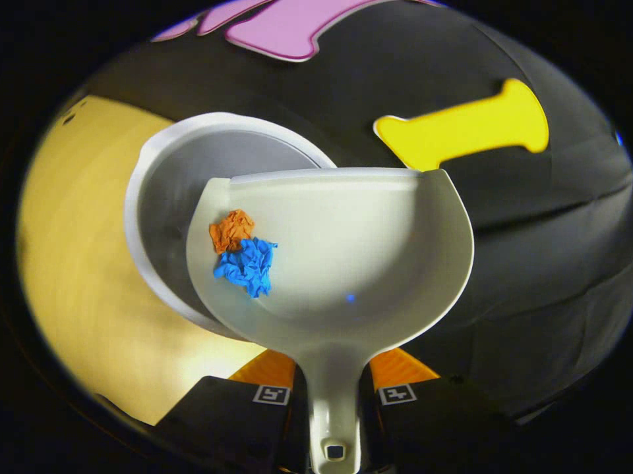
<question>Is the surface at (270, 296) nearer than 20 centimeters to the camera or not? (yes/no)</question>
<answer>yes</answer>
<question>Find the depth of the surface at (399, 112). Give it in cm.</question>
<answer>Somewhere near 23 centimeters.</answer>
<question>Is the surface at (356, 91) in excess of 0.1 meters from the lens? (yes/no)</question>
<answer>yes</answer>
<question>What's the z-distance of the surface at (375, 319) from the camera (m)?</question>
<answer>Around 0.13 meters.</answer>
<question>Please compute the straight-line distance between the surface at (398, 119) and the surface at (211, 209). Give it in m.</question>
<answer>I get 0.28 meters.</answer>
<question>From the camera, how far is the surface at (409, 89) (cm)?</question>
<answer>About 18 centimeters.</answer>
